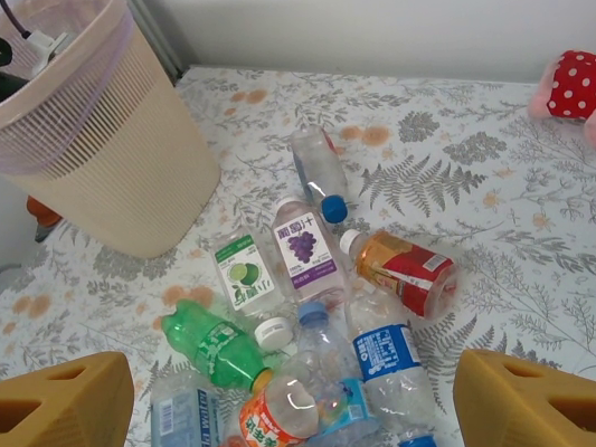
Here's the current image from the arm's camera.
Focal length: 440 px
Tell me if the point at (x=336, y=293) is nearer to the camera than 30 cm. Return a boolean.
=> False
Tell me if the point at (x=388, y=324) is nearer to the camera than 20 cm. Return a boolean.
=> False
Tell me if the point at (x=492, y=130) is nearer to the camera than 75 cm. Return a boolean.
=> True
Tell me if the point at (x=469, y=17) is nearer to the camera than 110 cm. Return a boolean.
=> True
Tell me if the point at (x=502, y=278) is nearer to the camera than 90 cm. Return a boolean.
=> True
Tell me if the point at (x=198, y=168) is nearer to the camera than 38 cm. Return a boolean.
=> False
